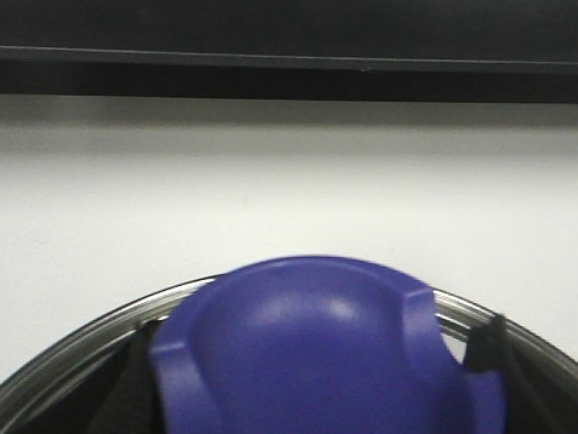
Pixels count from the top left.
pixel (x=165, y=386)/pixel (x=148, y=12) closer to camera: Pixel (x=165, y=386).
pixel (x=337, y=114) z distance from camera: 377 millimetres.
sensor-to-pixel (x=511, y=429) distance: 91 millimetres.
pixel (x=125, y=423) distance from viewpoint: 88 millimetres.
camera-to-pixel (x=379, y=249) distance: 409 millimetres.
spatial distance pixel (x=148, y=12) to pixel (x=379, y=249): 211 millimetres.
